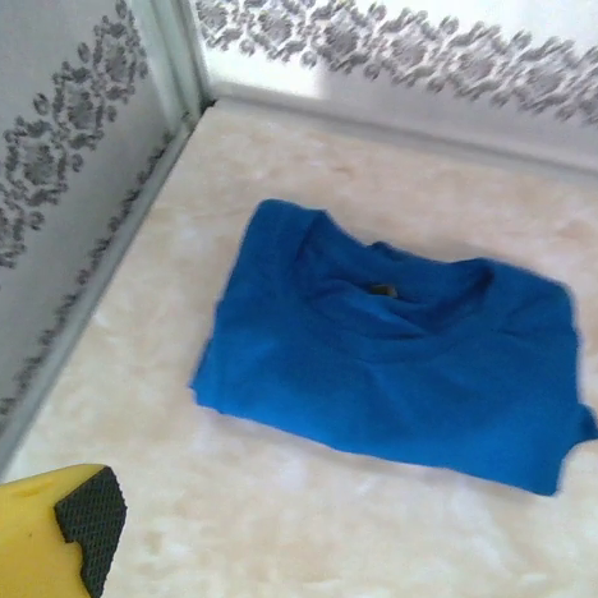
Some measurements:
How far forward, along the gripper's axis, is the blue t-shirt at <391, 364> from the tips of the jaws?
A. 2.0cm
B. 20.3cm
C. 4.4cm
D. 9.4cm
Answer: B.
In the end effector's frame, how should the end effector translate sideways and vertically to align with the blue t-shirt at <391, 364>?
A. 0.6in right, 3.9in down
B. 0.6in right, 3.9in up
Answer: A.
